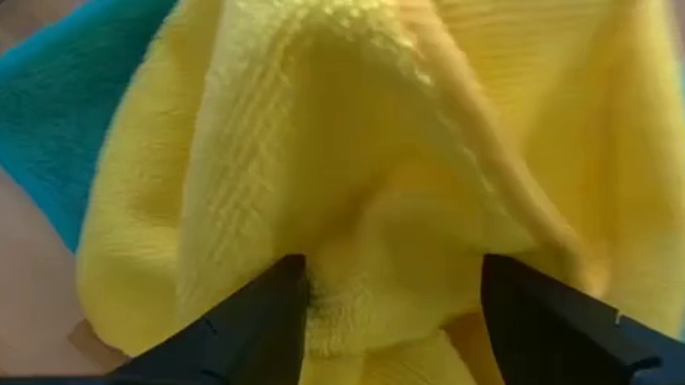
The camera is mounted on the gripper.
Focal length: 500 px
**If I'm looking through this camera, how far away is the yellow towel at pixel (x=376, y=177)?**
10.4 cm

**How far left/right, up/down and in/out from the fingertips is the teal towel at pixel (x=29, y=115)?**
Left by 9.9 cm; up by 2.9 cm; forward by 3.6 cm

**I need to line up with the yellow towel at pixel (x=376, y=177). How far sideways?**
Left by 0.6 cm

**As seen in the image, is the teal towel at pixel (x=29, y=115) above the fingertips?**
Yes

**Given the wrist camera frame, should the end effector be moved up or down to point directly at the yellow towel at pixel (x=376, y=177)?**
Up

